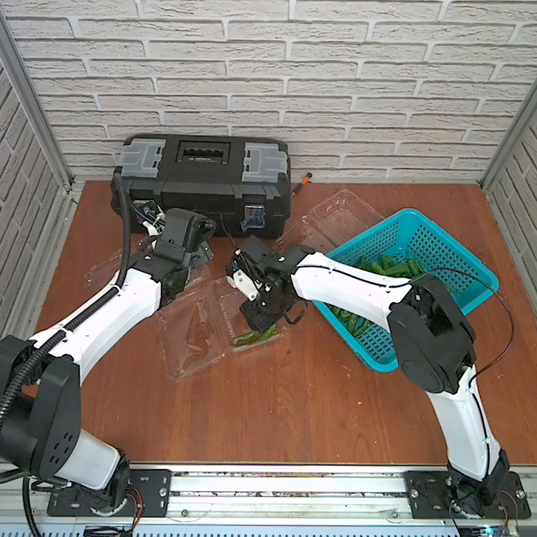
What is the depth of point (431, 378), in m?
0.537
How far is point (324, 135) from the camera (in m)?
1.168
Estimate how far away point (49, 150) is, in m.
1.149
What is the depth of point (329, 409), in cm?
85.0
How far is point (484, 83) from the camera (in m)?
1.039
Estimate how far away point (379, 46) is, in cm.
97.3
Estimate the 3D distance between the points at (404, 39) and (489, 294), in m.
0.567
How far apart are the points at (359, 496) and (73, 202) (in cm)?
96.2
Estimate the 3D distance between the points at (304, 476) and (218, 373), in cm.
24.4
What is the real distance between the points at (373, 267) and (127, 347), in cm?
56.3
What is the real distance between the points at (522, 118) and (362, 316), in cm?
78.8
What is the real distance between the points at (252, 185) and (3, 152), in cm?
55.2
